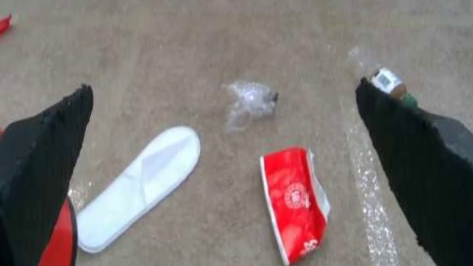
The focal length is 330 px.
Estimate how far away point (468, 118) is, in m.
0.67
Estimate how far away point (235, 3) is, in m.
1.01
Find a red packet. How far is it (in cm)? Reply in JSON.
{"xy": [292, 205], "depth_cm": 54.9}
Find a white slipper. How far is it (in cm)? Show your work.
Pixel: (140, 184)
Edge pixels: (121, 172), (154, 207)
Size in pixels = sqrt((154 - 121)^2 + (207 - 172)^2) = 48 px
True size: about 9.1 cm
Distance from the camera = focal length * true size / size in pixels = 330 * 9.1 / 48 = 62.6 cm
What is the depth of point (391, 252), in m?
0.52
